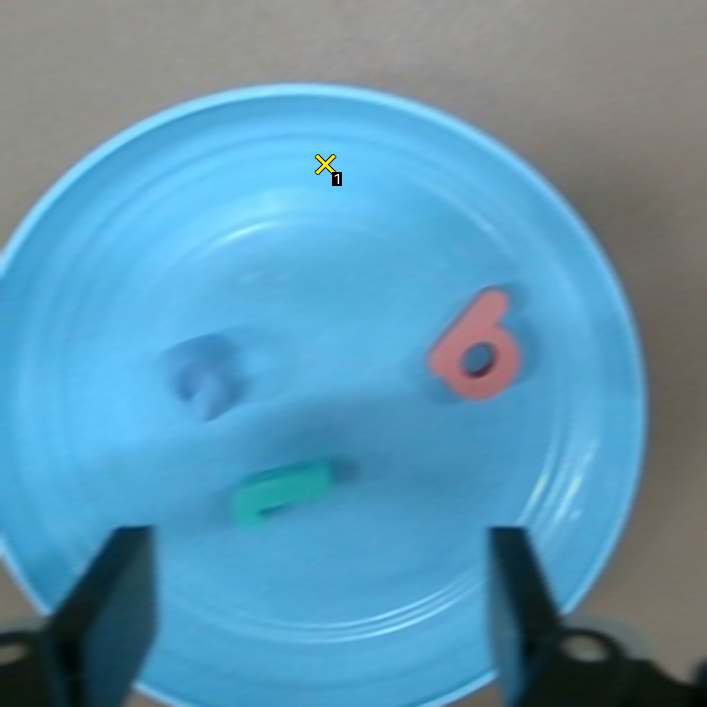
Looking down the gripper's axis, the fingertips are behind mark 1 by 91 millimeters.
